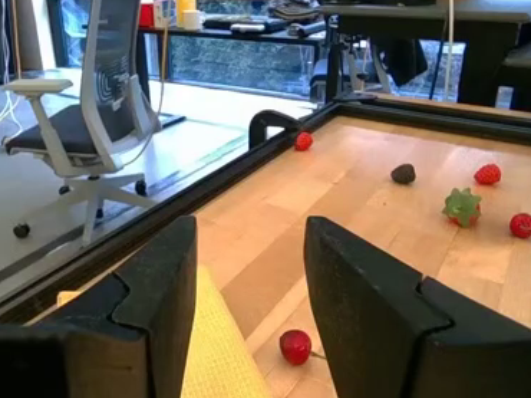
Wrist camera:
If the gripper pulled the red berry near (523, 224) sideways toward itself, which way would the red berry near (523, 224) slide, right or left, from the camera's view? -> left
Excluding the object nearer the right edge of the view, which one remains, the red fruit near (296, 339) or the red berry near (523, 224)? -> the red fruit
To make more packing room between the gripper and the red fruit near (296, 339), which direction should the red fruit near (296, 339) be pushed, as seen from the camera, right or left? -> right
